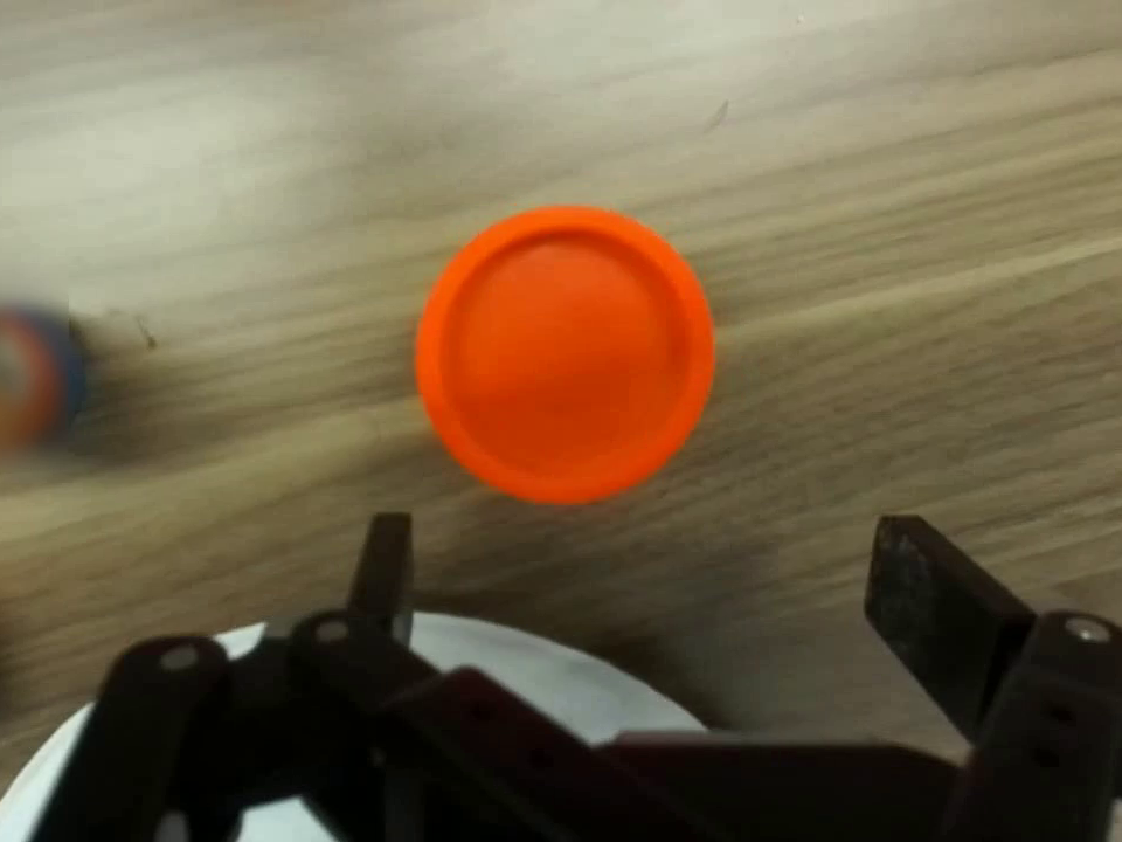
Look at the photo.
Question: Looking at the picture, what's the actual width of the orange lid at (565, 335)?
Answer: 50 mm

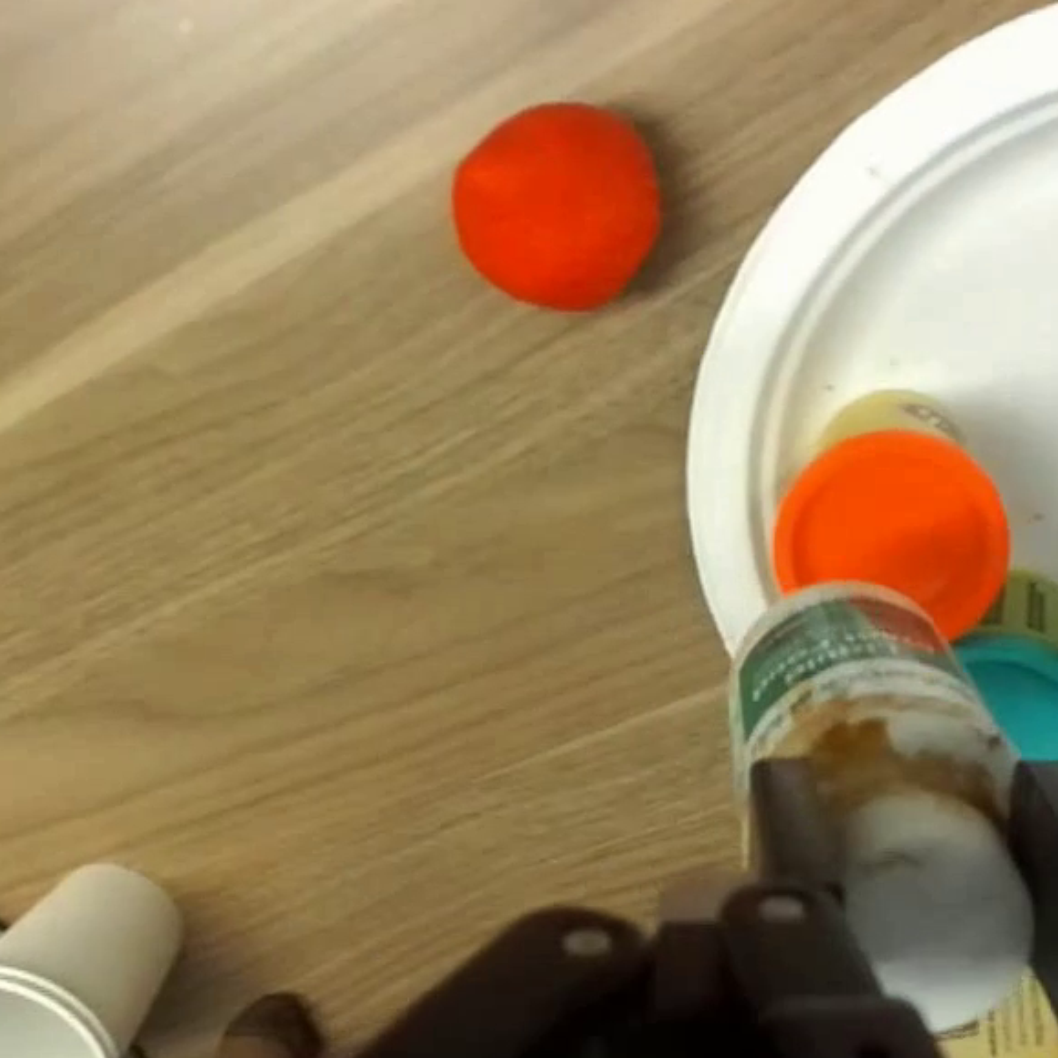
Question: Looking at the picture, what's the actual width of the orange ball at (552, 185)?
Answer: 43 mm

